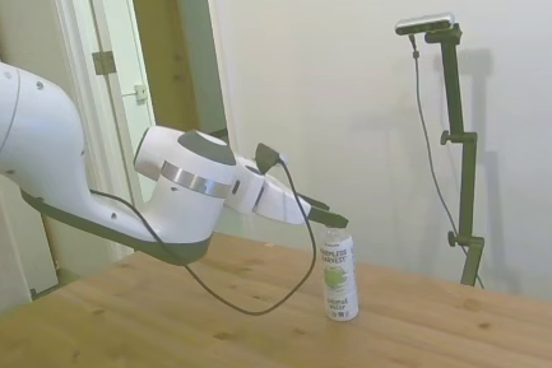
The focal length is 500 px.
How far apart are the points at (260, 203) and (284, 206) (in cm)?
3.6
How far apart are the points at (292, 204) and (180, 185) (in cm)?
17.3
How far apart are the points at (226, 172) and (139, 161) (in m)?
0.14
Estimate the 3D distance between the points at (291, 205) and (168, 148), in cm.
19.4
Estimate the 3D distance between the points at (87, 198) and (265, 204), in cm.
25.9
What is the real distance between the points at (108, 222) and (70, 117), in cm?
14.0
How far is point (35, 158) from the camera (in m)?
0.50
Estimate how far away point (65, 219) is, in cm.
56.5
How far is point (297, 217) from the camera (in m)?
0.74
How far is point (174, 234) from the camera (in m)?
0.65
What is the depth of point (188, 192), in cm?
65.0
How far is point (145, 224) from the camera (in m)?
0.64
